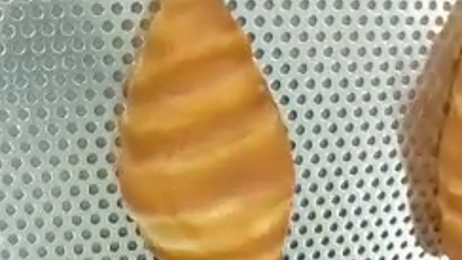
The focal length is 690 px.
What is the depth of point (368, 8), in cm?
29.0
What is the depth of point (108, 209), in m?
0.299
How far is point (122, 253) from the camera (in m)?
0.306
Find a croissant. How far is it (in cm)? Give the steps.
Position in the image: (203, 158)
Edges: (120, 153), (290, 153)
Size in the image = 290 - 120 = 170 px
Actual size ≈ 6.6 cm
Depth = focal length × actual size / size in the image = 690 × 6.6 / 170 = 26.8 cm
